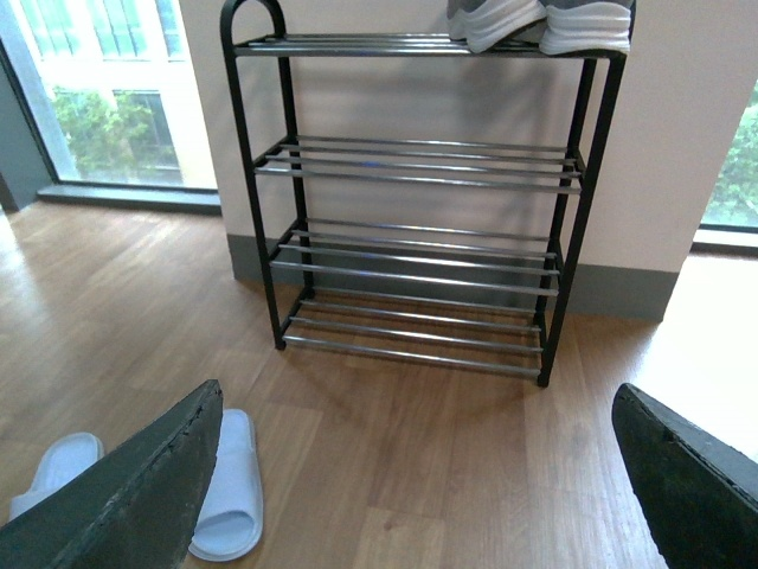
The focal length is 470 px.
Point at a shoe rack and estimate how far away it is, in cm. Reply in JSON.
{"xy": [377, 319], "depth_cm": 99.1}
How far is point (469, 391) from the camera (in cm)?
81.6
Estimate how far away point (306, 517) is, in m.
0.63
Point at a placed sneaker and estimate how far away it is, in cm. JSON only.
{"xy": [580, 24], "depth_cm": 44.2}
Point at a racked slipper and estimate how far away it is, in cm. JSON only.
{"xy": [230, 520], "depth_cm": 60.5}
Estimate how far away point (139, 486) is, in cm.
6.9
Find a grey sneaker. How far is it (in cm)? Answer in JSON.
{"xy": [486, 23], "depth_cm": 49.2}
